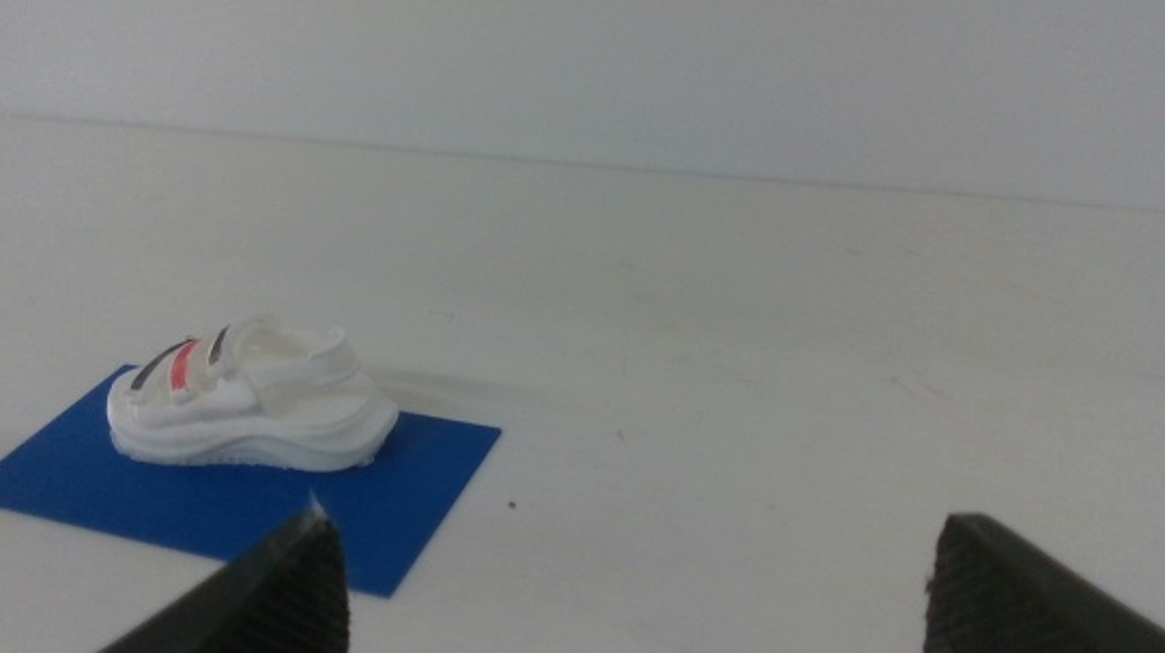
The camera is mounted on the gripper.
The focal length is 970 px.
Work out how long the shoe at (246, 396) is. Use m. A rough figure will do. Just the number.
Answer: 0.11
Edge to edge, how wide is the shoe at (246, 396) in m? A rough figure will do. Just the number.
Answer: 0.06
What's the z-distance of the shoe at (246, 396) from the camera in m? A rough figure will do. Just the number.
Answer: 0.38
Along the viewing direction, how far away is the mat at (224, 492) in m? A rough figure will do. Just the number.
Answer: 0.38
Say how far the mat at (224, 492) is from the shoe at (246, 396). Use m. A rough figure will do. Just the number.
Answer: 0.04
